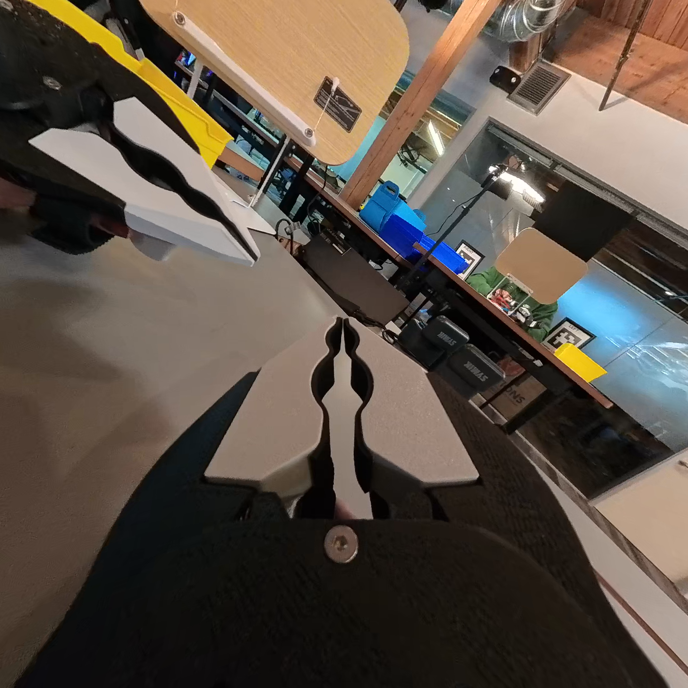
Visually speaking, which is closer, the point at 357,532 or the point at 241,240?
the point at 357,532

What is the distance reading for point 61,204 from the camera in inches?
5.59

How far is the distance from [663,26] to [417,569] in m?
4.564

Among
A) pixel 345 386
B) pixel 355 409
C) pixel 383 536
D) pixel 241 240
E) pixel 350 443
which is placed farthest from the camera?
pixel 345 386

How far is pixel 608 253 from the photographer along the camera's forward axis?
297.0 centimetres

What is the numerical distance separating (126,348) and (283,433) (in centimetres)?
14.6

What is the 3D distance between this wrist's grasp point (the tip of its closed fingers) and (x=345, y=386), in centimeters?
15.0

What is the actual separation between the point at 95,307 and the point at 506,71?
453.5 centimetres

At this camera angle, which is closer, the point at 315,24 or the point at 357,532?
the point at 357,532

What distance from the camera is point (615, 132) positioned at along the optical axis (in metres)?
2.819

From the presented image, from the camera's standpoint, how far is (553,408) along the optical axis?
11.117ft

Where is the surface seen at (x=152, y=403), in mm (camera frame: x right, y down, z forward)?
(-102, 32, 154)

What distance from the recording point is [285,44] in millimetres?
408

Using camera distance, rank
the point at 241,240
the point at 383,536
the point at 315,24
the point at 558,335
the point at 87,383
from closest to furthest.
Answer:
1. the point at 383,536
2. the point at 87,383
3. the point at 241,240
4. the point at 315,24
5. the point at 558,335

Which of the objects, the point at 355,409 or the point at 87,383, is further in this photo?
the point at 355,409

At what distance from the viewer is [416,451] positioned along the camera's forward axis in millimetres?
70

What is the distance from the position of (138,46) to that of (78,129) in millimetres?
642

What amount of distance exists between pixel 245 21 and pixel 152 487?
0.573 m

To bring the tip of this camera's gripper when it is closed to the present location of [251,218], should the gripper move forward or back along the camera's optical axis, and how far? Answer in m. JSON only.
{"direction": "forward", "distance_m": 0.352}

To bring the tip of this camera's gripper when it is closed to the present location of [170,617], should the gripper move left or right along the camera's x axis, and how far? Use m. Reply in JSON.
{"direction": "left", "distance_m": 0.025}

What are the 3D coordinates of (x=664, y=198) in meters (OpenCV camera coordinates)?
(2.991, -1.356, 2.693)

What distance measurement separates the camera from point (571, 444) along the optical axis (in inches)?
128.52

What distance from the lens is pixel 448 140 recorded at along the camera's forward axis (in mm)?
3681

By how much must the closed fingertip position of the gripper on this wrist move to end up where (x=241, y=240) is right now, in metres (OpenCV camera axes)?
(-0.060, -0.048, 0.018)

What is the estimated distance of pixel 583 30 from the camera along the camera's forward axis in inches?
110.95

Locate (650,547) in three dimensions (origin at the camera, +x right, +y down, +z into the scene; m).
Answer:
(3.099, 2.057, 2.914)

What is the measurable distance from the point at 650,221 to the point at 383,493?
420.7 centimetres
